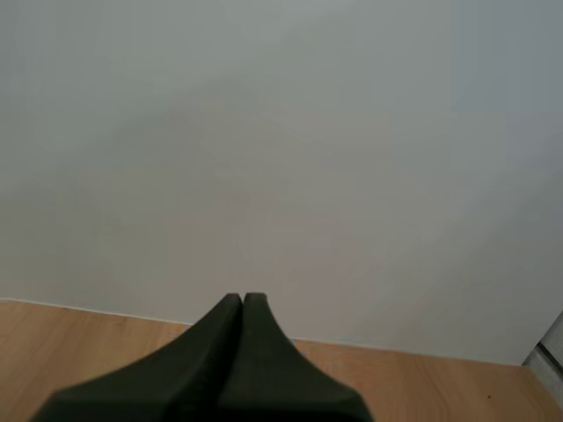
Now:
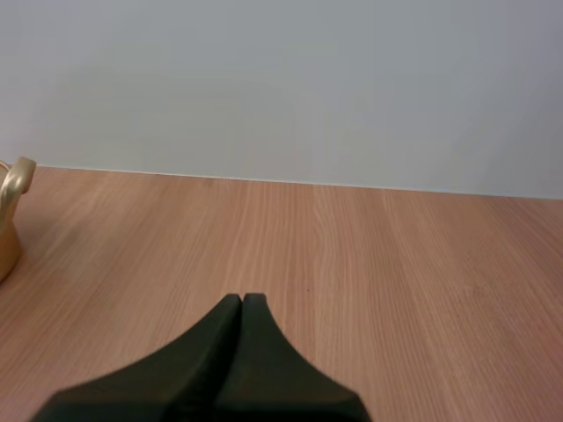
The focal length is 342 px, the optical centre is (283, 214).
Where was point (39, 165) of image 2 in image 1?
out of view
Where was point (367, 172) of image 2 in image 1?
hidden
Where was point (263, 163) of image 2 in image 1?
hidden
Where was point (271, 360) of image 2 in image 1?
on the gripper
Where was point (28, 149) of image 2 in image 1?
out of view
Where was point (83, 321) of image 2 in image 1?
out of view
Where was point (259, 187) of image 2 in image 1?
hidden
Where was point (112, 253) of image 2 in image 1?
out of view
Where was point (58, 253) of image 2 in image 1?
out of view
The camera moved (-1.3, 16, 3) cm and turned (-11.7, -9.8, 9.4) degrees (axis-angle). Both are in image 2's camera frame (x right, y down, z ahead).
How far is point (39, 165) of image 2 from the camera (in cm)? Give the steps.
Same point in image 1: out of view, so can't triangulate
Depth by eye ≈ 44.1 cm
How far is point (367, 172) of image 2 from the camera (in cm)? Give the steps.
Same point in image 1: hidden, so can't triangulate
Depth by eye ≈ 41.6 cm
